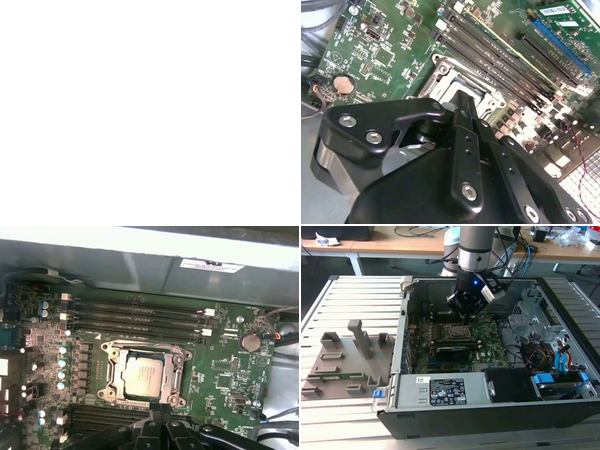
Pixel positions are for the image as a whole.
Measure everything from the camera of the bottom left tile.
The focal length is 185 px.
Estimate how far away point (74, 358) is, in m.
0.215
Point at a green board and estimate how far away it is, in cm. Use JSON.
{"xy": [219, 385], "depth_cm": 21.7}
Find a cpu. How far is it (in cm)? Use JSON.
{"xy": [141, 376], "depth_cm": 20.8}
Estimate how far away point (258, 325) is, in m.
0.209
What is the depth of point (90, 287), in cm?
20.6
